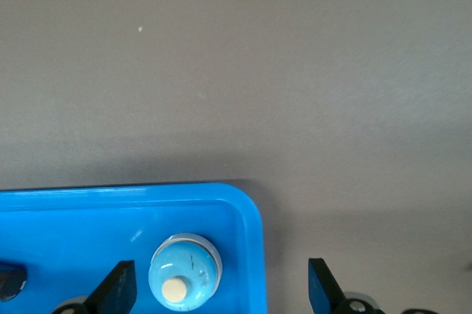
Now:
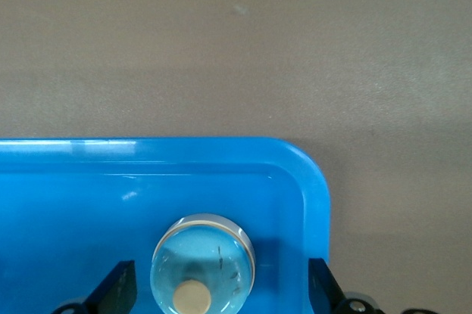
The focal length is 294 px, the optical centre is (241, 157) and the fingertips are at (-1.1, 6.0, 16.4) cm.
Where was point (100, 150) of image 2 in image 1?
[111, 195]
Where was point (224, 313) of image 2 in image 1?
[198, 299]
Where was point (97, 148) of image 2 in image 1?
[109, 193]
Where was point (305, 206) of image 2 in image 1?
[246, 227]
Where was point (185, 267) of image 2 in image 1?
[170, 269]
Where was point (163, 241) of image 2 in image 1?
[157, 253]
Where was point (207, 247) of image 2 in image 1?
[184, 255]
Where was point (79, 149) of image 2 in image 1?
[98, 196]
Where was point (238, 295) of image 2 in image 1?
[206, 287]
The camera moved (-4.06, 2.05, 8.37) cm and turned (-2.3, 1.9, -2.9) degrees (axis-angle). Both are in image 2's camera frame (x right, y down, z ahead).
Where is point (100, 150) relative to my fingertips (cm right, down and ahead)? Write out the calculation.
Match in image 1: (111, 195)
Lens distortion: small
With the camera's turn undone = (111, 195) rotated by (2.3, -1.9, 2.9) degrees = (98, 177)
Disparity in y = 177 - 150 = 27 px
Pixels from centre = 177 - 157 = 20 px
Depth = (focal length × move down - pixels from centre × move ahead) / disparity = (294 × 2.05 - 20 × 8.37) / 27 = (602.7 - 167.4) / 27 = 435.3 / 27 = 16.1 cm
Right of the camera = (x - centre x) × depth / focal length = (100 - 241) × 16.1 / 294 = -7.7 cm
Down from the camera = (y - centre y) × depth / focal length = (150 - 157) × 16.1 / 294 = -0.4 cm
From the fingertips = (right, down, depth) - fingertips = (-7.7, -0.4, 16.1) - (-1.1, 6.0, 16.4) = (-6.6, -6.4, -0.3) cm
Would closing now pinch that exact spot? no
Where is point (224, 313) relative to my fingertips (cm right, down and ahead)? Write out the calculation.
Match in image 1: (198, 299)
Lens distortion: small
With the camera's turn undone = (198, 299) rotated by (2.3, -1.9, 2.9) degrees = (182, 283)
Disparity in x = 182 - 224 = -42 px
Pixels from centre = 182 - 241 = -59 px
Depth = (focal length × move right - pixels from centre × move ahead) / disparity = (294 × (-4.06) - (-59) × 8.37) / (-42) = (-1193.64 - (-493.83)) / (-42) = -699.81 / (-42) = 16.7 cm
Right of the camera = (x - centre x) × depth / focal length = (224 - 241) × 16.7 / 294 = -1.0 cm
Down from the camera = (y - centre y) × depth / focal length = (313 - 157) × 16.7 / 294 = 8.9 cm
From the fingertips = (right, down, depth) - fingertips = (-1.0, 8.9, 16.7) - (-1.1, 6.0, 16.4) = (0.1, 2.9, 0.3) cm
Would closing now pinch that exact spot? no
